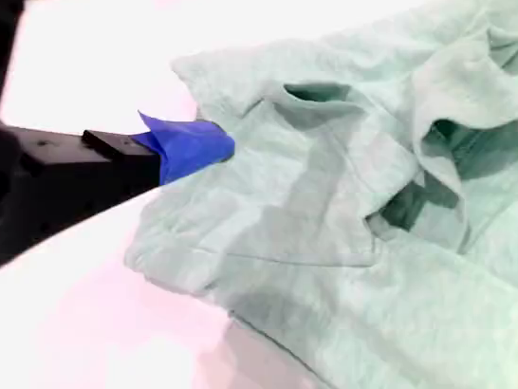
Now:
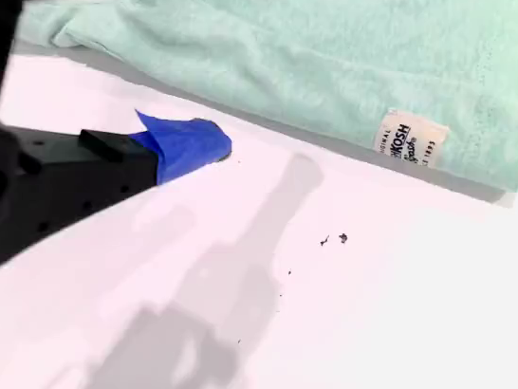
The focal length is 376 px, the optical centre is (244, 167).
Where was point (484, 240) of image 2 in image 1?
out of view
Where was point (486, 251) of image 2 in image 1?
out of view
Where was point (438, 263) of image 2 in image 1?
out of view
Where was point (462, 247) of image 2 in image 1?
out of view
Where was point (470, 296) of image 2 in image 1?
out of view
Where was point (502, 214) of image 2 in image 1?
out of view
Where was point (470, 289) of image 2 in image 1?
out of view
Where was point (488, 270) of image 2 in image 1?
out of view
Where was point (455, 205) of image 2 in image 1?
out of view
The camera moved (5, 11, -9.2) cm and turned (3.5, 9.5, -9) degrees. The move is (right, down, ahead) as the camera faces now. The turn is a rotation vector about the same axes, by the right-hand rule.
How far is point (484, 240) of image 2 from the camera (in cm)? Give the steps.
Same point in image 1: out of view, so can't triangulate
Estimated depth ≈ 10.2 cm
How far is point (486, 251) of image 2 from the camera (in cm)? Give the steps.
Same point in image 1: out of view, so can't triangulate
Estimated depth ≈ 10.1 cm
